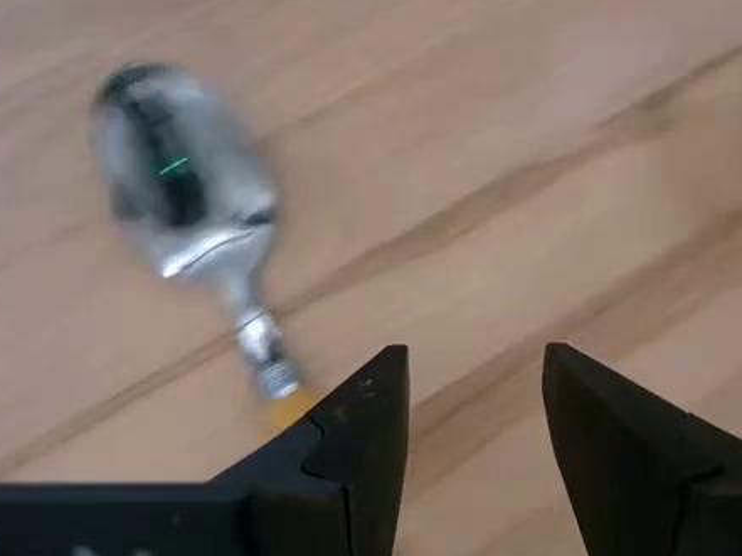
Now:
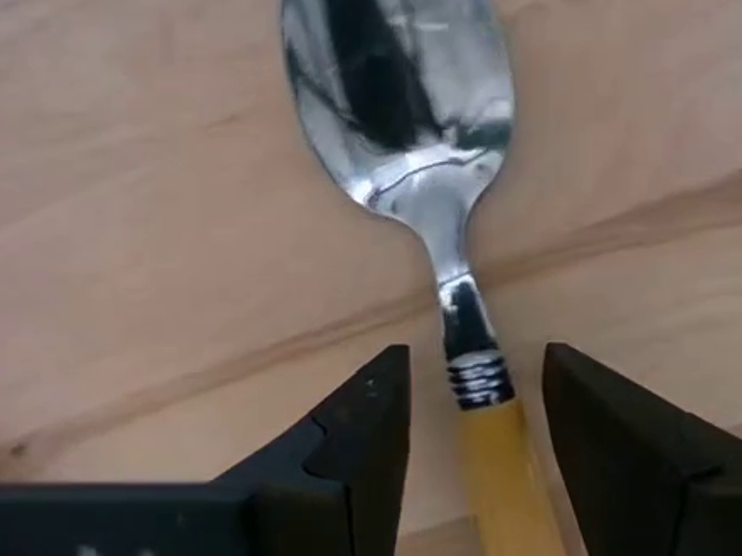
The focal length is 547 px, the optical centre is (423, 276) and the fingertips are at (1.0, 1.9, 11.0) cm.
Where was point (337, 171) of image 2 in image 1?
[151, 258]
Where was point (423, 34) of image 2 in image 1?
[209, 155]
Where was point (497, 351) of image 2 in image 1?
[285, 361]
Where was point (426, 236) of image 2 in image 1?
[225, 294]
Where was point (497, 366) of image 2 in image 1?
[283, 372]
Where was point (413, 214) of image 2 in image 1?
[213, 279]
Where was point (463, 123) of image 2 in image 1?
[240, 215]
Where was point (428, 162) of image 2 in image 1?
[220, 241]
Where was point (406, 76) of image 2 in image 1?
[201, 184]
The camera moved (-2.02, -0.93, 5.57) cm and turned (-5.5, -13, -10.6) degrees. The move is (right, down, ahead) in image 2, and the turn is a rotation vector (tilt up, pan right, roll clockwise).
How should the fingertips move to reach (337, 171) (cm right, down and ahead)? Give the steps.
Match in image 1: (151, 258)
Lens distortion: small
Corrected for the turn = (151, 258) rotated by (5.5, 13, 10.6) degrees = (301, 173)
Disparity in x = 301 - 337 = -36 px
Pixels from centre = 301 - 423 = -122 px
Depth = (focal length * move right - pixels from centre * move ahead) / disparity = (547 * (-2.02) - (-122) * 5.57) / (-36) = (-1104.94 - (-679.54)) / (-36) = -425.4 / (-36) = 11.8 cm
Right of the camera = (x - centre x) * depth / focal length = (337 - 423) * 11.8 / 547 = -1.9 cm
Down from the camera = (y - centre y) * depth / focal length = (171 - 276) * 11.8 / 547 = -2.3 cm
From the fingertips = (right, down, depth) - fingertips = (-1.9, -2.3, 11.8) - (1.0, 1.9, 11.0) = (-2.9, -4.2, 0.8) cm
Between the fingers? no
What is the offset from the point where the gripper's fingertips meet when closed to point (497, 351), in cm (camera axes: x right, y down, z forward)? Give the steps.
Match in image 1: (285, 361)
Lens distortion: small
Corrected for the turn = (285, 361) rotated by (5.5, 13, 10.6) degrees = (404, 292)
Disparity in x = 404 - 497 = -93 px
Pixels from centre = 404 - 423 = -19 px
Depth = (focal length * move right - pixels from centre * move ahead) / disparity = (547 * (-2.02) - (-19) * 5.57) / (-93) = (-1104.94 - (-105.83)) / (-93) = -999.11 / (-93) = 10.7 cm
Right of the camera = (x - centre x) * depth / focal length = (497 - 423) * 10.7 / 547 = 1.4 cm
Down from the camera = (y - centre y) * depth / focal length = (351 - 276) * 10.7 / 547 = 1.5 cm
From the fingertips = (right, down, depth) - fingertips = (1.4, 1.5, 10.7) - (1.0, 1.9, 11.0) = (0.4, -0.4, -0.3) cm
Between the fingers? yes
